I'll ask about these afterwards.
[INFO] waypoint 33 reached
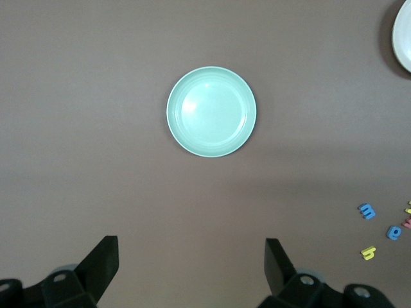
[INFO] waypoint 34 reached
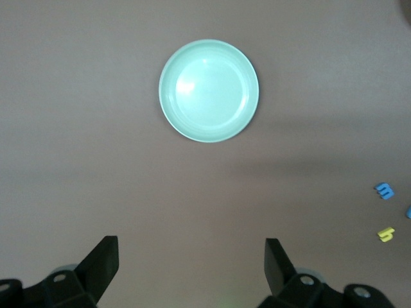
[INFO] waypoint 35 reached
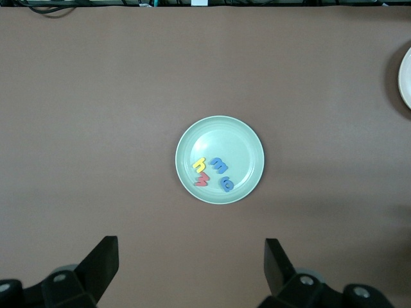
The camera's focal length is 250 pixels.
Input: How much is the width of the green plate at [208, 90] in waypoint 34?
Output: 0.200 m
